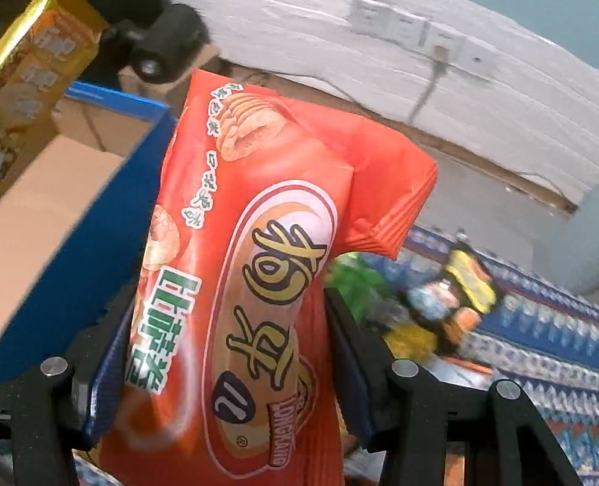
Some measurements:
What depth would a depth sensor at the camera report for the red bag near [246, 295]? Reply in plain English.

Its depth is about 89 mm.

How far is it from the red bag near [246, 295] over to the spot at [446, 199]? Reply in plain English.

About 877 mm apart.

what depth is the spot at [487, 164] at
Reply in plain English.

Somewhere near 894 mm.

In the actual world, the spot at [487, 164] is how far from the spot at [299, 442]? Reply in plain English.

Best guess: 982 mm.

How much greater is the camera distance to the spot at [546, 185] than to the spot at [376, 391]? Reply in plain English.

781 mm farther.

Not the pixel distance, the real one: how far is the spot at [546, 185] from the spot at [188, 135]? Reply in plain English.

Close to 1058 mm.

Find the depth of the spot at [188, 135]. Reply in plain English.

About 97 mm.

Along the viewing direction, how far away is the spot at [299, 442]? Reply in plain English.

The spot at [299, 442] sits about 93 mm away.

